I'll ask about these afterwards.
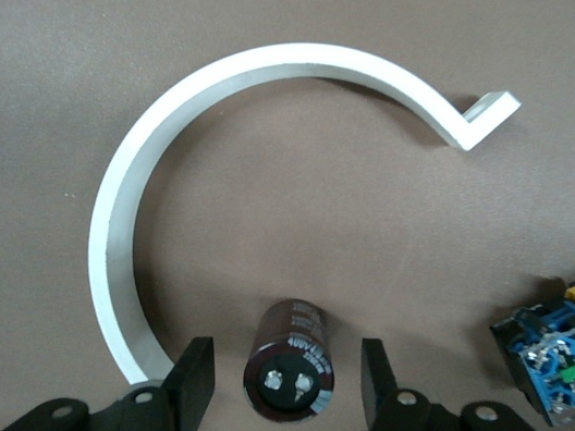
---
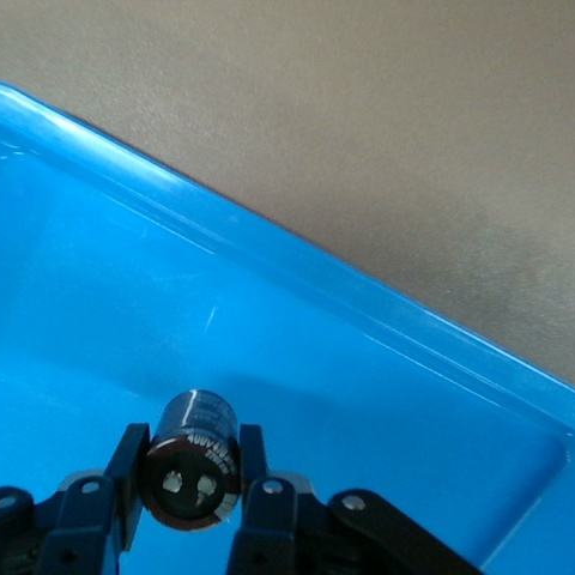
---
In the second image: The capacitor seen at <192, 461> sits 0.134 m from the camera.
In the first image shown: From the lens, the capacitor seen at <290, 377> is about 0.138 m away.
